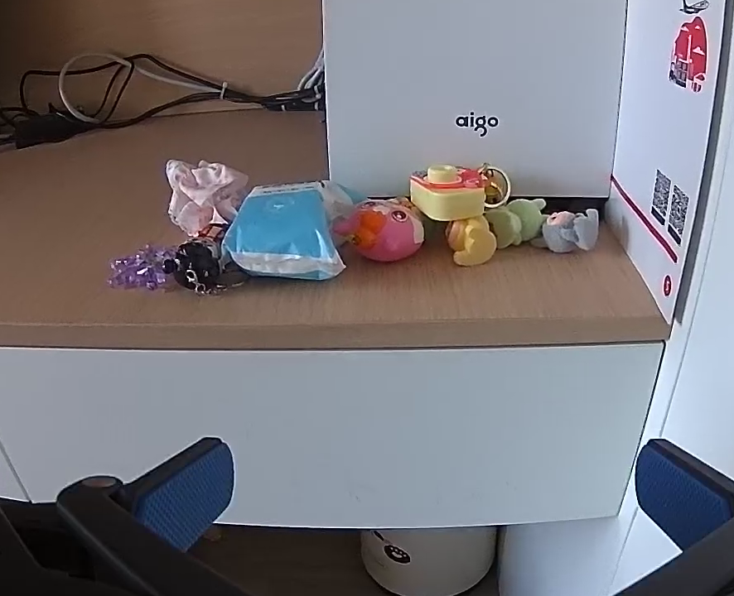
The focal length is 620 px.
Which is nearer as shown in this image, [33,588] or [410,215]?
[33,588]

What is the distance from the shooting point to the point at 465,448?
1.238 ft

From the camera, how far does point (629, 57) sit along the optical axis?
0.372 metres

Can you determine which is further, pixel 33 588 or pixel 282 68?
pixel 282 68

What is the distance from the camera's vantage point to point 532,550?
0.722m

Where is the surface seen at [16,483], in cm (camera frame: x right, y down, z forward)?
(-29.2, 14.9, 43.4)

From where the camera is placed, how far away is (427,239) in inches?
16.54

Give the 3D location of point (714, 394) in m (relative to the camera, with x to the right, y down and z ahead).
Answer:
(0.175, 0.050, 0.276)

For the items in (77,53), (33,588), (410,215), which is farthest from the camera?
(77,53)

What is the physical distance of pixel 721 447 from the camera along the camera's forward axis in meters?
0.266

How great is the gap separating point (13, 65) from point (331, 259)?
2.598 feet

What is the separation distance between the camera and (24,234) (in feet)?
1.570

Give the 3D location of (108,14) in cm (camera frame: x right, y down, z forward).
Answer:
(-38.4, -40.4, 77.4)

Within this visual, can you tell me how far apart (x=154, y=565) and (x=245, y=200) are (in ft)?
1.119

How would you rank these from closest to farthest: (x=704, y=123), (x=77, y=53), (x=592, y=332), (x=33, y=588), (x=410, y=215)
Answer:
(x=33, y=588) → (x=704, y=123) → (x=592, y=332) → (x=410, y=215) → (x=77, y=53)

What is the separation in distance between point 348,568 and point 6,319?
867 millimetres

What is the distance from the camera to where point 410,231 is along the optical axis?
38.0cm

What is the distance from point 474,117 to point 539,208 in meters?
0.078

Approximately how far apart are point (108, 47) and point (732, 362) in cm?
86.9

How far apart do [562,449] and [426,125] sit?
0.238 metres

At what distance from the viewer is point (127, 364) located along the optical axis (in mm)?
359

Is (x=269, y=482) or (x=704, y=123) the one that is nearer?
(x=704, y=123)

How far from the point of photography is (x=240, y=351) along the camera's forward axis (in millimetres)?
349
